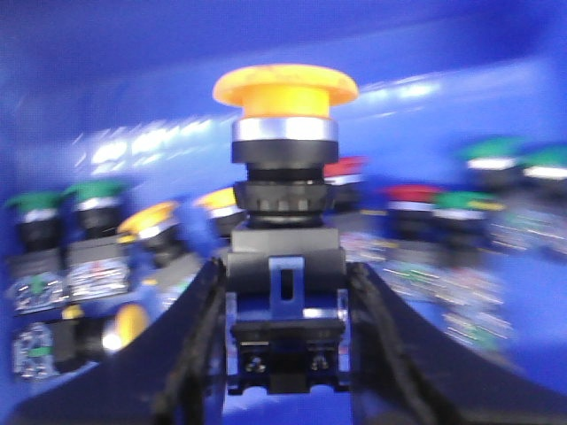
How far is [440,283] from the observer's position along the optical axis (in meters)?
0.284

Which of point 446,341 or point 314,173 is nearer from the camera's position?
point 446,341

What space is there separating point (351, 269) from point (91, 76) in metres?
0.287

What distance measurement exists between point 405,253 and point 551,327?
0.120m

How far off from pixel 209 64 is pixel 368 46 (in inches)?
4.93

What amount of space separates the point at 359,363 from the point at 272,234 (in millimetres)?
36

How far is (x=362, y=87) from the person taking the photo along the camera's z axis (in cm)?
33.8

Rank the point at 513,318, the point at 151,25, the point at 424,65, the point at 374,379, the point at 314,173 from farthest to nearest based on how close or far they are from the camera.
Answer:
the point at 424,65, the point at 513,318, the point at 151,25, the point at 314,173, the point at 374,379

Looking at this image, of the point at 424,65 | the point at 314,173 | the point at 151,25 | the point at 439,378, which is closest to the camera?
the point at 439,378

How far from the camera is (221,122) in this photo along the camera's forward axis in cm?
33.2

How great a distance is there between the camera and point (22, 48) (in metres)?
0.279

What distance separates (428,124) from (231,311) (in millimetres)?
267

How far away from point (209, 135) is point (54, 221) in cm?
12.1

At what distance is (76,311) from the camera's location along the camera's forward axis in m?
0.284

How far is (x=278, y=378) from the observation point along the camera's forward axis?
0.110 m

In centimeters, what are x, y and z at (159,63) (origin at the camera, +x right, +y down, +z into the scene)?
(-9.2, -9.6, 32.5)

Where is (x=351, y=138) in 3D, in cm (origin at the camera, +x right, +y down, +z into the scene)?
(5.1, -4.1, 33.1)

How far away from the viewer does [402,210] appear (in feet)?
0.958

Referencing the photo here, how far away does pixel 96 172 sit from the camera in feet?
1.060

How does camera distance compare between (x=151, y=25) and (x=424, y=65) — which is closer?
(x=151, y=25)

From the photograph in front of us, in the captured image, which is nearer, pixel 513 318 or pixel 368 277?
pixel 368 277

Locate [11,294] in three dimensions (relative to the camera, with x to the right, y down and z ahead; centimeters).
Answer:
(-17.4, 6.5, 27.9)

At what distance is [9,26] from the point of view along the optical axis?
25.7 centimetres
